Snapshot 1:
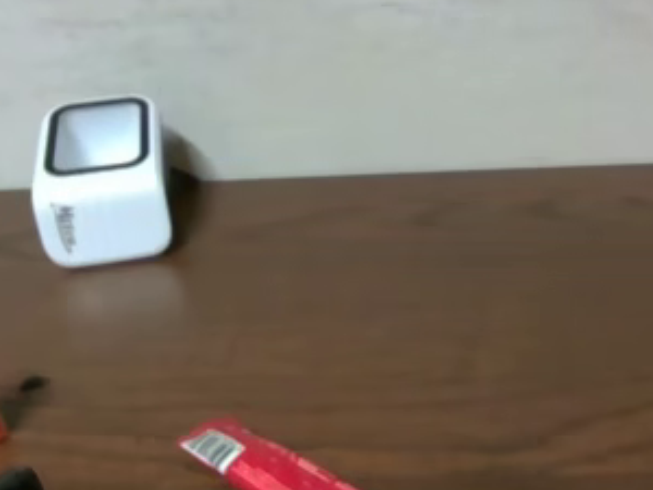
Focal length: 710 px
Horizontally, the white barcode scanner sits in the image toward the left.
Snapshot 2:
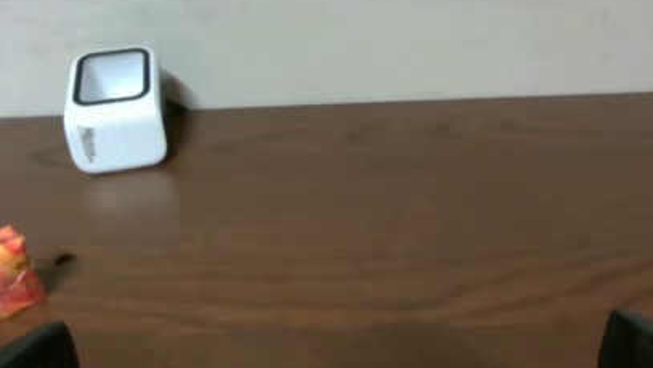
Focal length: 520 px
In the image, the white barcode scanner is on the left.
